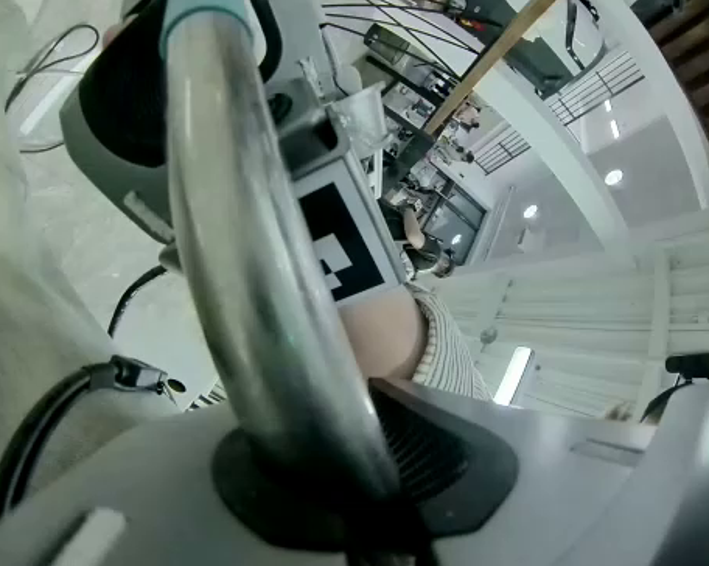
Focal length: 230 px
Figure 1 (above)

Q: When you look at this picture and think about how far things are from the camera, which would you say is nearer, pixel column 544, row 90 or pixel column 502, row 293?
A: pixel column 544, row 90
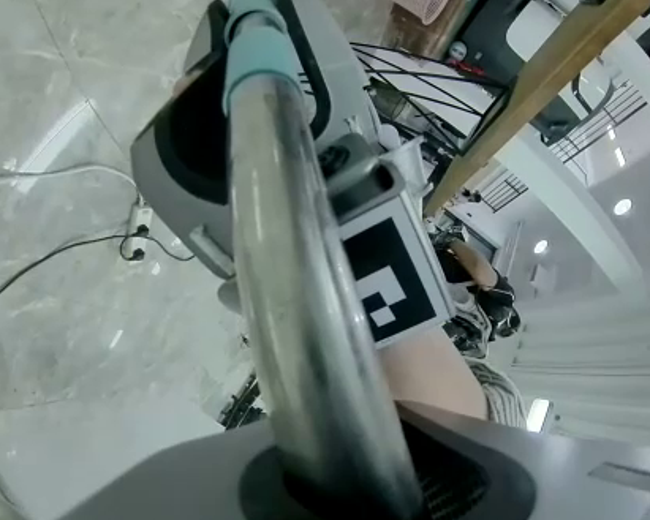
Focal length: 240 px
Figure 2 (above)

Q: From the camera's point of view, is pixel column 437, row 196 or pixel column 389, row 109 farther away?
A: pixel column 389, row 109
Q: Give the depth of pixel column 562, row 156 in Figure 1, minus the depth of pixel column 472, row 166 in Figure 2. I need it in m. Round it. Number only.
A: 0.7
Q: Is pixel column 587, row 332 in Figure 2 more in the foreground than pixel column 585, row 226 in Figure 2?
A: no
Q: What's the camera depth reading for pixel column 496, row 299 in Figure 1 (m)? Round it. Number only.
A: 2.8
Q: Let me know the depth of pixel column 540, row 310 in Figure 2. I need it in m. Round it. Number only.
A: 2.2
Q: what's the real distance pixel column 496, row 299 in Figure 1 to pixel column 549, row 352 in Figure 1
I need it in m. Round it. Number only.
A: 1.1
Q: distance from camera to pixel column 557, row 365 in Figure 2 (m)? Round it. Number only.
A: 1.5
